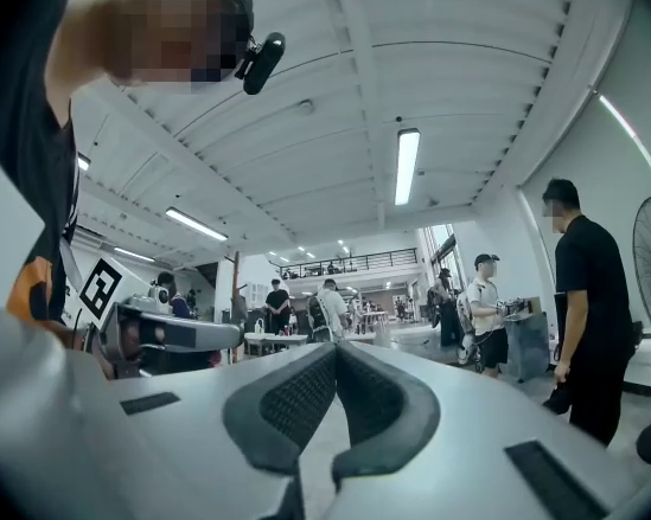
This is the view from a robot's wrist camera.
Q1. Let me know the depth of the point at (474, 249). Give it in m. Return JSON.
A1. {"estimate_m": 2.915}

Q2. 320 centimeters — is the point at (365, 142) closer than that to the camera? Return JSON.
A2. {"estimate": true}

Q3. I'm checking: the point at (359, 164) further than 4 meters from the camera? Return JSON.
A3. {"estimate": false}

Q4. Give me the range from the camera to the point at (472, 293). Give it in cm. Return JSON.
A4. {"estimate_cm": 130.2}

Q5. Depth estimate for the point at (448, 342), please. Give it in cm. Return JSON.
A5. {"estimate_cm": 280.2}

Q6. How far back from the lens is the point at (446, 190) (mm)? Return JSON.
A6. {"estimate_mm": 2374}

